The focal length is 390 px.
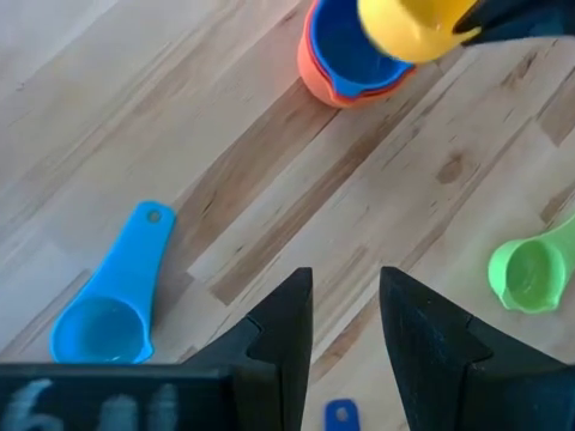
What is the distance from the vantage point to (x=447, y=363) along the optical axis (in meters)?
0.064

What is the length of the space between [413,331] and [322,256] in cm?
25.3

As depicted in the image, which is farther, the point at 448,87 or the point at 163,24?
the point at 448,87

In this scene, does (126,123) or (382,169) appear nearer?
(126,123)

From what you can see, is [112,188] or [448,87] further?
[448,87]

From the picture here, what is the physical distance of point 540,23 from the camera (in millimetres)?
180

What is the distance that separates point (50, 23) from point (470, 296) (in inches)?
16.23

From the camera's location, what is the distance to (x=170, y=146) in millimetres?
311

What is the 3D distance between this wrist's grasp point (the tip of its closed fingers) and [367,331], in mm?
250

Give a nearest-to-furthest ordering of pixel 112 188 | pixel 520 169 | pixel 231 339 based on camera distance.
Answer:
pixel 231 339 → pixel 112 188 → pixel 520 169

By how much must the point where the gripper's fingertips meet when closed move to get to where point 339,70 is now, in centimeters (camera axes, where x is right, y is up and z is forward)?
(2.1, 12.8, 17.8)

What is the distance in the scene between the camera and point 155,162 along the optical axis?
1.017ft

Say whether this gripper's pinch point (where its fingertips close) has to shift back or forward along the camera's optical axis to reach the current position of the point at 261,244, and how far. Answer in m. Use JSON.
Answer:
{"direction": "forward", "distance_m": 0.215}

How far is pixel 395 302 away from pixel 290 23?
296 mm

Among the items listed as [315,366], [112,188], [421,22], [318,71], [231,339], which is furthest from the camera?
[315,366]

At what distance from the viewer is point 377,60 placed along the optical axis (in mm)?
290

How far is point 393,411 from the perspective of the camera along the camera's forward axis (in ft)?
1.126

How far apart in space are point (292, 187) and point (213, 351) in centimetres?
26.8

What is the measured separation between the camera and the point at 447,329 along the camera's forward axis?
0.068 m

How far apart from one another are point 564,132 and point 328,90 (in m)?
0.260

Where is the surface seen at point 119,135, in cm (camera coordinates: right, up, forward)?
(-12.8, 6.1, 30.6)

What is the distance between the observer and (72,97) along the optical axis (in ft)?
0.985

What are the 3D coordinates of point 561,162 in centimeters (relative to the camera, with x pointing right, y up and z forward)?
(27.2, 5.3, 36.5)

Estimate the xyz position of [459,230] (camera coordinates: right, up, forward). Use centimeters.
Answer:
(16.0, -1.4, 34.9)

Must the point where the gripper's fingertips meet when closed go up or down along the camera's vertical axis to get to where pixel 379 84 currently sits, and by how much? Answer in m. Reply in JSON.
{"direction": "up", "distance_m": 0.112}

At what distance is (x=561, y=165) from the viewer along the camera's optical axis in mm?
365

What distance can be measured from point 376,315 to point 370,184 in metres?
0.116
